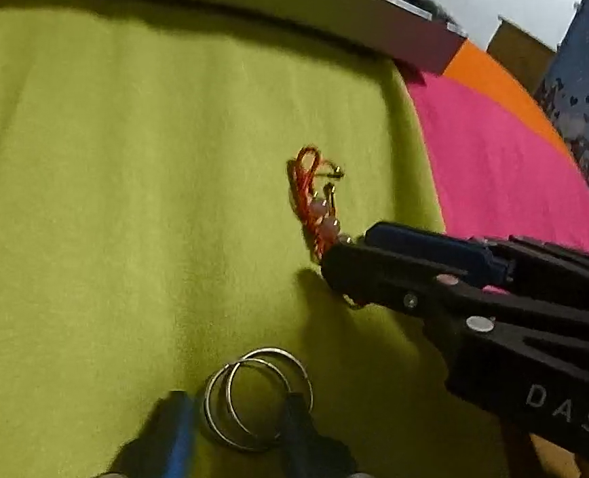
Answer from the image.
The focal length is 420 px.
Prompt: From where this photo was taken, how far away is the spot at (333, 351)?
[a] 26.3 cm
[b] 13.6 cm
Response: b

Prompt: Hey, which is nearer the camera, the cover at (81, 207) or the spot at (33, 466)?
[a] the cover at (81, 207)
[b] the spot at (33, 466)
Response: b

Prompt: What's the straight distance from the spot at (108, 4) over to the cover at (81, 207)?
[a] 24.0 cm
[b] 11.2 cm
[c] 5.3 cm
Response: b

